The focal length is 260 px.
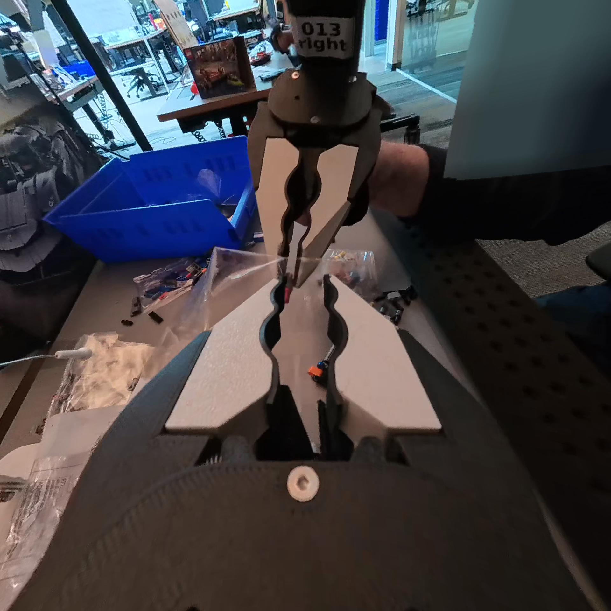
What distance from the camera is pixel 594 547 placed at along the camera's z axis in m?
0.16

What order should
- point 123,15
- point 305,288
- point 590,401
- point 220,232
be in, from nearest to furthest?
point 590,401 → point 305,288 → point 220,232 → point 123,15

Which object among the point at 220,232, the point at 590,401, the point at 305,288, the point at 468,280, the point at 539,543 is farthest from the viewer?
the point at 220,232

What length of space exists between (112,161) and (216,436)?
2.100ft

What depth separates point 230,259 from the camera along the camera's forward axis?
203 millimetres

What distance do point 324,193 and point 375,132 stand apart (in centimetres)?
5.7

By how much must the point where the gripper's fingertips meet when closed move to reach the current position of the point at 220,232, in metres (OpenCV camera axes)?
(-0.127, -0.094, 0.230)

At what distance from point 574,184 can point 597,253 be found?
10.08 inches

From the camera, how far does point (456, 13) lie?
3.12 metres

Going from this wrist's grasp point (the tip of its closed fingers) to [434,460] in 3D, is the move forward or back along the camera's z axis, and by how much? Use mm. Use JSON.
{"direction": "back", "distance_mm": 95}

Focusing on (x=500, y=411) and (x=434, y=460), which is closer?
(x=434, y=460)

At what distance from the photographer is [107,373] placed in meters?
0.30

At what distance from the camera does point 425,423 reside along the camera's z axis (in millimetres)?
64

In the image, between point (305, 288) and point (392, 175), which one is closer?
point (392, 175)

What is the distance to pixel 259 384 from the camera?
0.241 feet

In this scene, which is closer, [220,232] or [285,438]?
[285,438]

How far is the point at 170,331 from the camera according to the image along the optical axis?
0.34 meters

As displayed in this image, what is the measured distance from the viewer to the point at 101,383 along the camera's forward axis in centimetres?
29.0

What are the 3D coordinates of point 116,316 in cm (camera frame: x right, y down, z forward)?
(-28.0, 1.6, 37.9)

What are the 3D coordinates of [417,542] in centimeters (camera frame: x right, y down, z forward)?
(1.8, 3.9, 4.2)

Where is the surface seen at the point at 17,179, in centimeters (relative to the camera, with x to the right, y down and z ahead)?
(-41.3, -18.0, 36.7)

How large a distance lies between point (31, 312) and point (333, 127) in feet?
1.49

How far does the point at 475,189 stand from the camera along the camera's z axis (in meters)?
0.28

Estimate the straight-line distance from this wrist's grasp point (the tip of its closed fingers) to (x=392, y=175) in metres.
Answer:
0.18

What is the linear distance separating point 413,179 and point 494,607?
308 millimetres

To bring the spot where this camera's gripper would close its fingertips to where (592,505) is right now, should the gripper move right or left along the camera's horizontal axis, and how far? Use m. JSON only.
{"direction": "right", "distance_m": 0.186}

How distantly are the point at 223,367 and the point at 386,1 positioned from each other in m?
5.21
